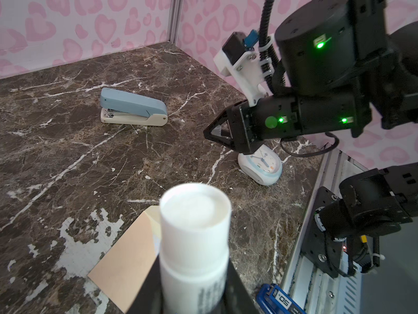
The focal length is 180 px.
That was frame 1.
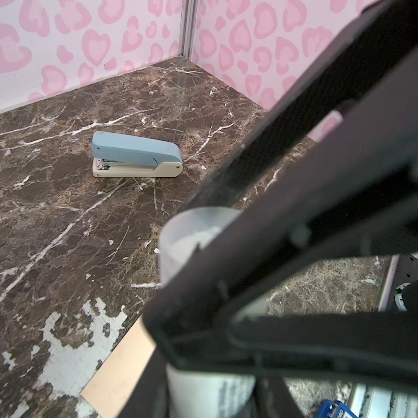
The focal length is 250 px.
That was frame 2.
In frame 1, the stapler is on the left.
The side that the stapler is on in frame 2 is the left.
